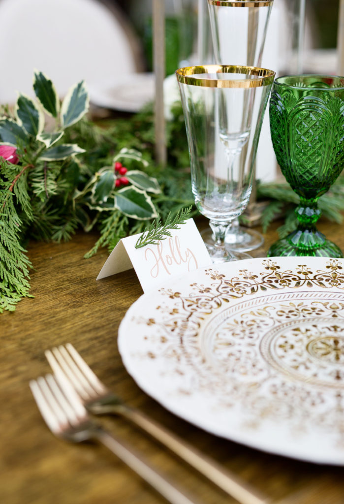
For the pine needle sprig @ (163,229), the width is 18 millimetres.
Along its longest axis, the pine needle sprig @ (163,229) measures 54 millimetres.
The actual length of the place card @ (159,257) is close to 87 millimetres.
